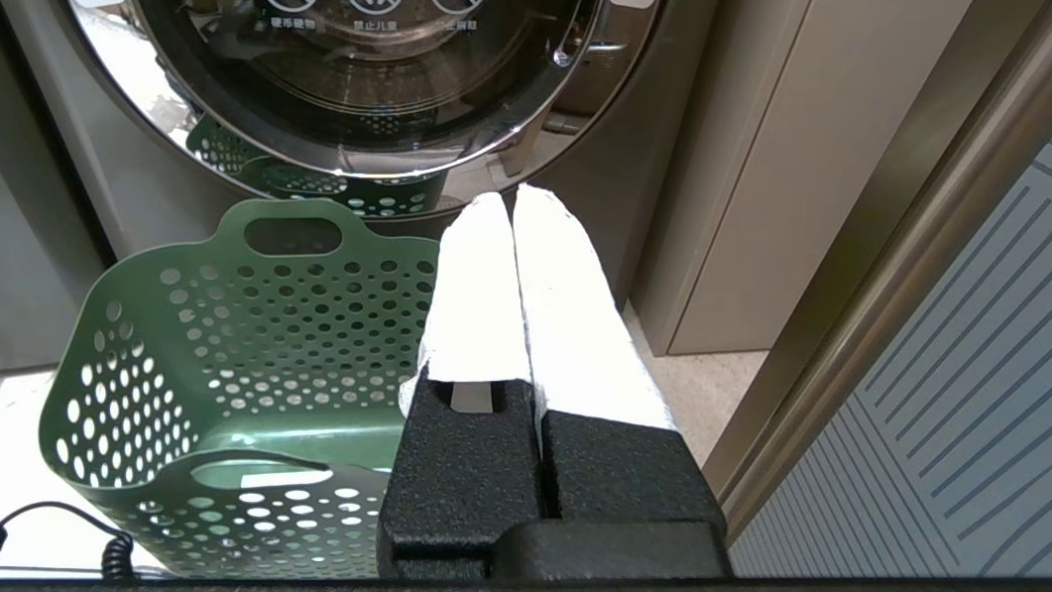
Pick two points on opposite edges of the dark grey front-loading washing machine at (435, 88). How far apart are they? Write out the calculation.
Physical size ≈ 65.6 cm
Edge pixels: (43, 88), (688, 88)
Size in the image = 688 - 43 = 645 px
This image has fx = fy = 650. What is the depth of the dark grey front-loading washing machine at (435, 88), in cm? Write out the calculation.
Depth = focal length × physical size / size in the image = 650 × 65.6 / 645 = 66.1 cm
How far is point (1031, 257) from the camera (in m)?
0.30
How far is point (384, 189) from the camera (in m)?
0.70
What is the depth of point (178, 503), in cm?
49.7
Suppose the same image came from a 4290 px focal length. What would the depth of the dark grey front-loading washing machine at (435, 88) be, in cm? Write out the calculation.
Depth = focal length × physical size / size in the image = 4290 × 65.6 / 645 = 436.3 cm
